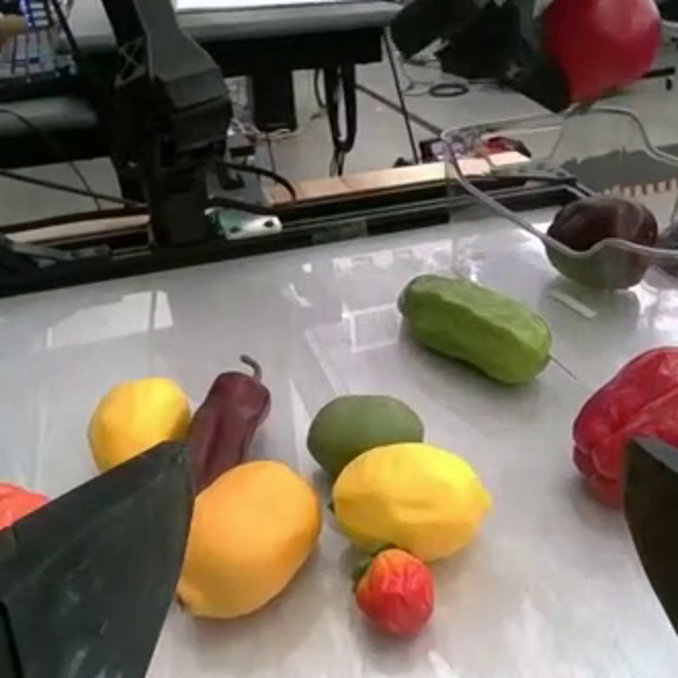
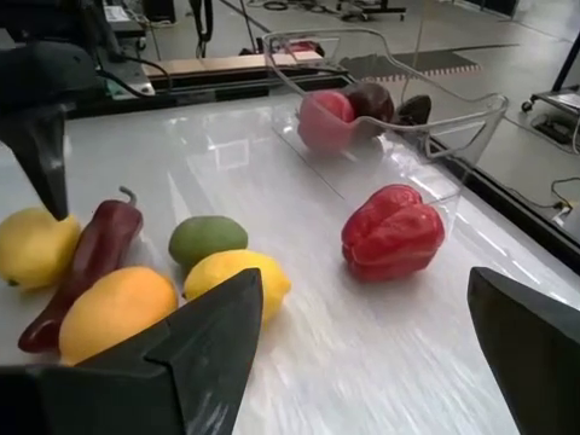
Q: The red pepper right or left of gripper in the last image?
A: right
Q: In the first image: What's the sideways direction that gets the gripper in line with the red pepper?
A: right
